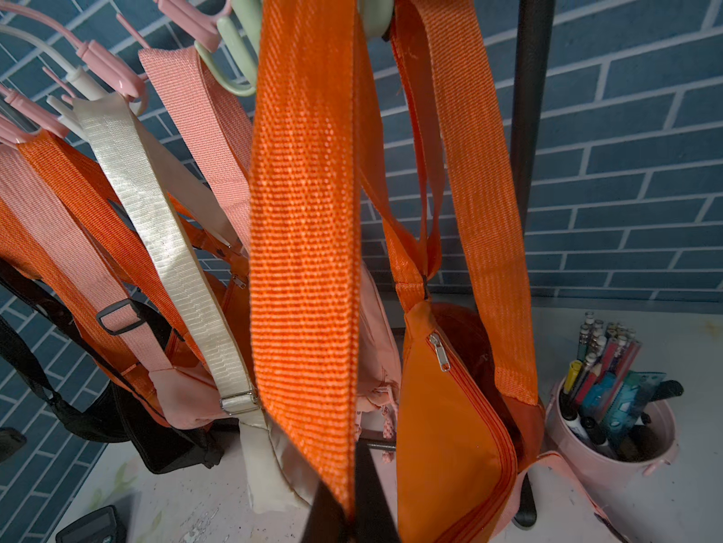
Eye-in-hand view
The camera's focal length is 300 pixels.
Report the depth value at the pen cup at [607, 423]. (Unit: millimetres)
334

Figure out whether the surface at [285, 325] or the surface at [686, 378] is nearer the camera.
surface at [285, 325]

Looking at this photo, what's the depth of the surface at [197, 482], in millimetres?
513

